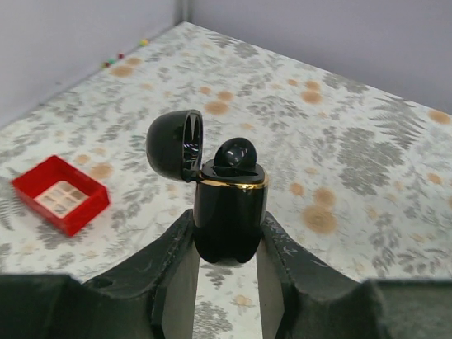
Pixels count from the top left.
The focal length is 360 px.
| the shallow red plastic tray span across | 3 inches |
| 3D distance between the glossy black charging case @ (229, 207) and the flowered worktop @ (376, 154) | 20 inches |
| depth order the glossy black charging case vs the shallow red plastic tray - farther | The shallow red plastic tray |
